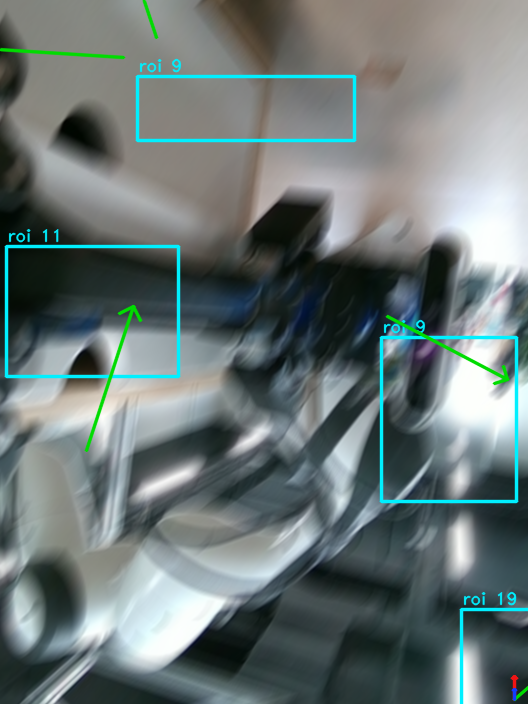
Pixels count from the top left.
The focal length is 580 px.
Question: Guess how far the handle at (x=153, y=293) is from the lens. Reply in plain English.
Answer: Approximately 168mm.

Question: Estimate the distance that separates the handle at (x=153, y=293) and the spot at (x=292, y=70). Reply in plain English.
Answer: I'd say 266mm.

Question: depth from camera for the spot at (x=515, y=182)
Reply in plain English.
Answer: Estimated at 550mm.

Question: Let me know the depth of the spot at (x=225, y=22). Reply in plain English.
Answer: I'd estimate 291mm.

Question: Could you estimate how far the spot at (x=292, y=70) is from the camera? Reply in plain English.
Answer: 367mm.

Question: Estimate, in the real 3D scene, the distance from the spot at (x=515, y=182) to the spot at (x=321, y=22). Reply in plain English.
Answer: The distance is about 332mm.

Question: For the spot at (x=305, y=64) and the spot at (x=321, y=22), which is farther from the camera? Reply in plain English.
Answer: The spot at (x=305, y=64), I'd say.

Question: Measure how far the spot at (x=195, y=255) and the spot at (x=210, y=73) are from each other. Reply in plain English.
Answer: Looks like 101mm.

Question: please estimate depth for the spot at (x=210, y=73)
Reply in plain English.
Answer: It's roughly 291mm from the lens.

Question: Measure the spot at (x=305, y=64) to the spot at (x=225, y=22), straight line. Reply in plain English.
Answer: About 79mm, straight-line.

